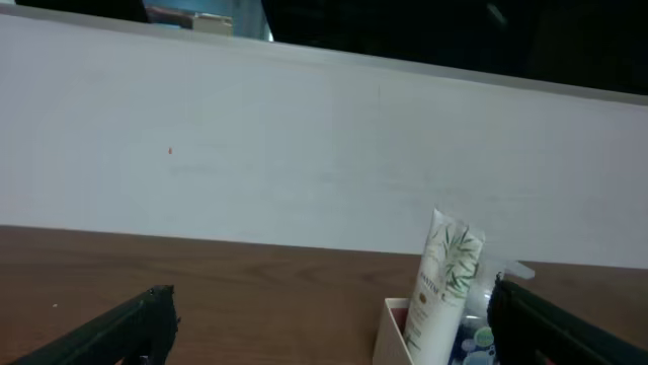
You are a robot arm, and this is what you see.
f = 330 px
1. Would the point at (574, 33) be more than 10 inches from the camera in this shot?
yes
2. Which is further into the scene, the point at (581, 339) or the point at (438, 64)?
point at (438, 64)
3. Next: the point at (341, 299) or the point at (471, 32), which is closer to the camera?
point at (341, 299)
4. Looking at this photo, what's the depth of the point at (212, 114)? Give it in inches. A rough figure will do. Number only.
23
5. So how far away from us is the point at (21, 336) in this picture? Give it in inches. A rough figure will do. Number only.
14
